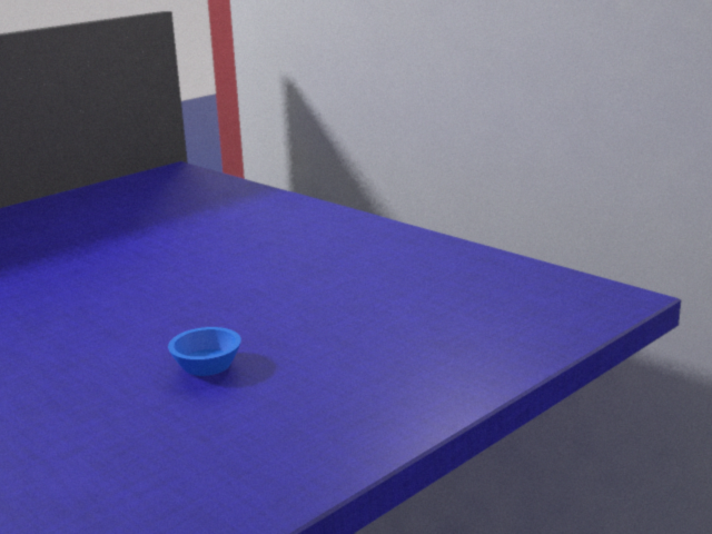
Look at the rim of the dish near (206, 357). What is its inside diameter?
51 mm
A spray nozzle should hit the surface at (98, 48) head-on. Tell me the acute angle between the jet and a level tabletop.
0°
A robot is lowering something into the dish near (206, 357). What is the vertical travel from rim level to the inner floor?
15 mm
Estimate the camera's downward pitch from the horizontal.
22°
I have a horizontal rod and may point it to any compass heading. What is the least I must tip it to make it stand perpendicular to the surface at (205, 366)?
26°
